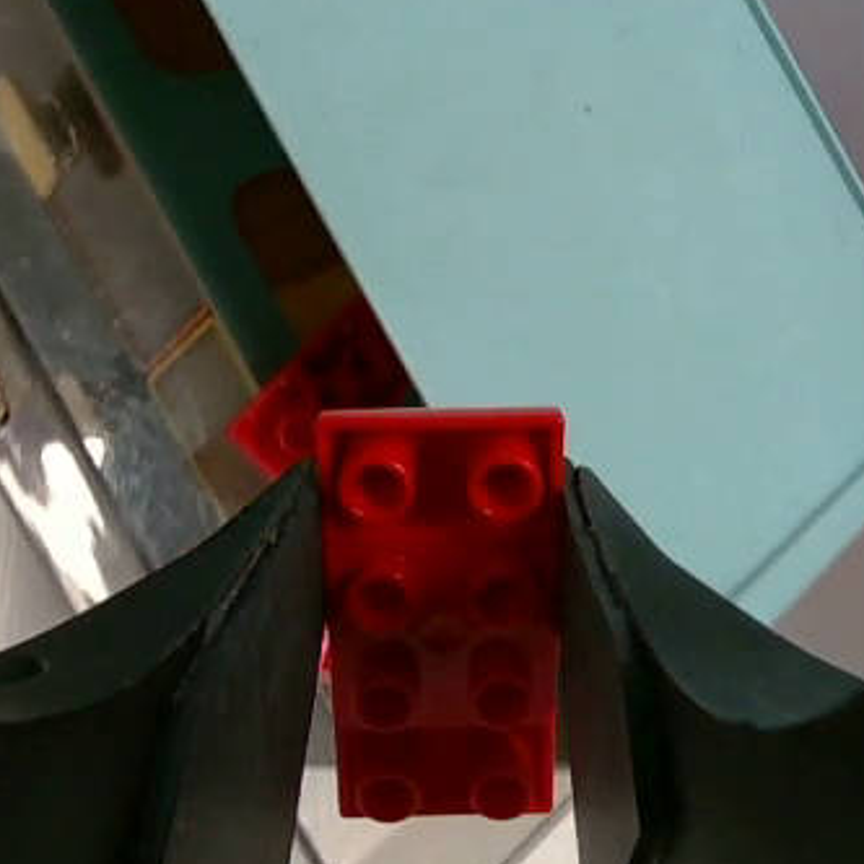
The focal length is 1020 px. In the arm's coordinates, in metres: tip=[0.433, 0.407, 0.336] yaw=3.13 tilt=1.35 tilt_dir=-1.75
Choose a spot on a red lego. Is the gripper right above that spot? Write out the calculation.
Red lego: pixel (439, 496)
Spot straight below the gripper: (445, 489)
Gap right in the picture ≈ -0.008 m
Gap up in the picture ≈ -0.005 m
Picture right, in the arm's axes = (cos(yaw), sin(yaw)) = (cos(3.13), sin(3.13)) = (-1.000, 0.012)
Picture up, in the arm's axes = (-sin(yaw), cos(yaw)) = (-0.012, -1.000)
Move = gap right × picture right + gap up × picture up = -0.008 × (-1.000, 0.012) + (-0.005) × (-0.012, -1.000) = (0.008, 0.005) m
Target = tip + move = (0.433, 0.407) + (0.008, 0.005) = (0.441, 0.412) m
Length of the move = √(0.008² + 0.005²) = 0.009 m
Lined up (within 0.02 m)? 0.009 < 0.02, so yes
